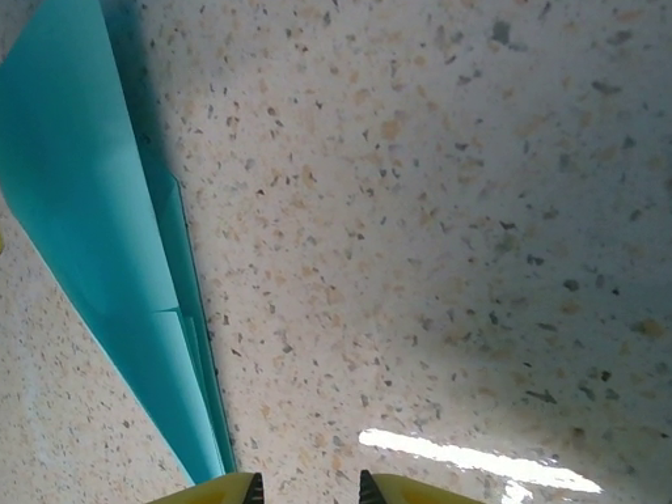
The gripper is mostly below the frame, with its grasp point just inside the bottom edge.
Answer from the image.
Would you say the paper near <56, 125> is left or right of the gripper? Use a full sentence.
Compared with the jaws, the paper near <56, 125> is off to the left.
Using the camera on the wrist, should the hand be nudged up or down to point right at the paper near <56, 125>? Use a full sentence.
To line up on the paper near <56, 125>, the camera view shows the gripper should go up.
how far is the paper near <56, 125> in front of gripper along the direction its pointing
Measure in meters. Use a full sentence.
In the gripper's forward direction, the gap from the tips to the paper near <56, 125> measures 0.110 m.
